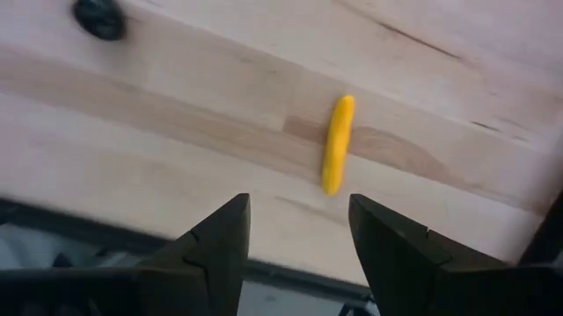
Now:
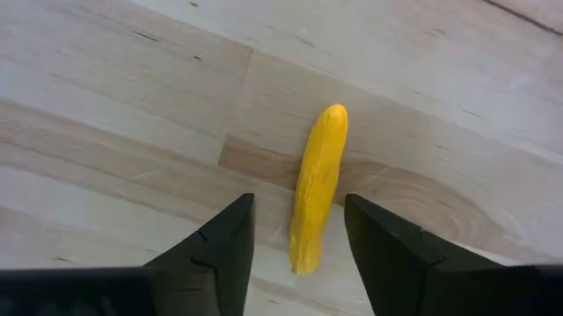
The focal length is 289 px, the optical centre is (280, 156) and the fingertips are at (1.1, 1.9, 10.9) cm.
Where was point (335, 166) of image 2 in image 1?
[348, 132]
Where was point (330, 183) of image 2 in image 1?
[345, 142]
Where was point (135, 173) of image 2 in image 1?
[234, 137]
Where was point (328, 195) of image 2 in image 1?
[345, 149]
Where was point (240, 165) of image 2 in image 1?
[294, 131]
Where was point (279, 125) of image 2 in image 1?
[316, 108]
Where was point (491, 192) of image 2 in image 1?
[436, 145]
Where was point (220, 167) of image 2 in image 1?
[283, 132]
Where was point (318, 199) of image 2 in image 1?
[339, 152]
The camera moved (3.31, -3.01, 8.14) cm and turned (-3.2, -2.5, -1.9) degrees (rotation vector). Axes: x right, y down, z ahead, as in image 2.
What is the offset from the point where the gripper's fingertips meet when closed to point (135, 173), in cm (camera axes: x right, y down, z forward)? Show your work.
In image 1: (234, 137)
Lens distortion: small
With the camera's turn undone = (234, 137) rotated by (3.2, 2.5, 1.9) degrees = (248, 120)
Shift in x = 248 − 135 = 113 px
Pixels from centre = 248 − 280 = -32 px
Depth = (focal length × move right − pixels from centre × move ahead) ÷ shift = (289 × 3.31 − (-32) × 8.14) ÷ 113 = (956.59 − (-260.48)) ÷ 113 = 1217.07 ÷ 113 = 10.8 cm
Right of the camera = (x − centre x) × depth ÷ focal length = (135 − 280) × 10.8 ÷ 289 = -5.4 cm
Down from the camera = (y − centre y) × depth ÷ focal length = (173 − 156) × 10.8 ÷ 289 = 0.6 cm
Offset = (right, down, depth) − fingertips = (-5.4, 0.6, 10.8) − (1.1, 1.9, 10.9) = (-6.5, -1.3, -0.1) cm
Is that point where the fingertips would close? no
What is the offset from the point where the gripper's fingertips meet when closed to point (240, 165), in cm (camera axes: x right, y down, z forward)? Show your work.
In image 1: (294, 131)
Lens distortion: small
With the camera's turn undone = (294, 131) rotated by (3.2, 2.5, 1.9) degrees = (308, 115)
Shift in x = 308 − 240 = 68 px
Pixels from centre = 308 − 280 = 28 px
Depth = (focal length × move right − pixels from centre × move ahead) ÷ shift = (289 × 3.31 − 28 × 8.14) ÷ 68 = (956.59 − 227.92) ÷ 68 = 728.67 ÷ 68 = 10.7 cm
Right of the camera = (x − centre x) × depth ÷ focal length = (240 − 280) × 10.7 ÷ 289 = -1.5 cm
Down from the camera = (y − centre y) × depth ÷ focal length = (165 − 156) × 10.7 ÷ 289 = 0.3 cm
Offset = (right, down, depth) − fingertips = (-1.5, 0.3, 10.7) − (1.1, 1.9, 10.9) = (-2.6, -1.6, -0.2) cm
Is that point where the fingertips would close? maybe
